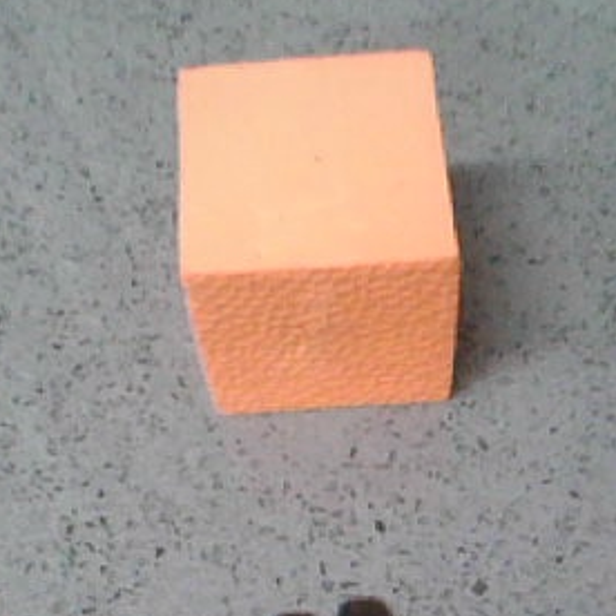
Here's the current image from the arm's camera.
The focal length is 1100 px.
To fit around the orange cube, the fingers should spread 57 millimetres.
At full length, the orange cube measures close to 82 millimetres.
